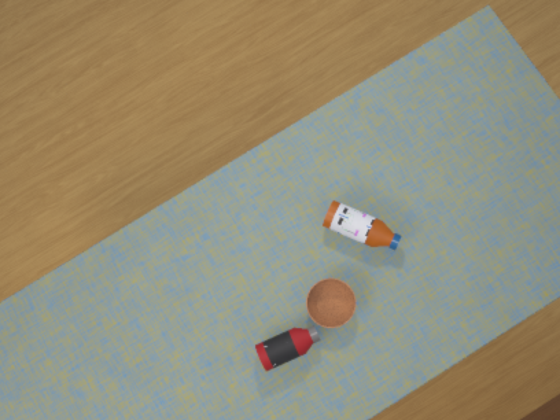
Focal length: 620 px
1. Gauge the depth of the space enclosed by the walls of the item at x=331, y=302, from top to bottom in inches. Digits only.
1.2
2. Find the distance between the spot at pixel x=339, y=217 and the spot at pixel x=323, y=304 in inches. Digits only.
6.4
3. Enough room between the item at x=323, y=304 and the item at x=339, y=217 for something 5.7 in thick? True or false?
False.
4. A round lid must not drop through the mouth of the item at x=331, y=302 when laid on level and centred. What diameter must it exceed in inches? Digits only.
3.4
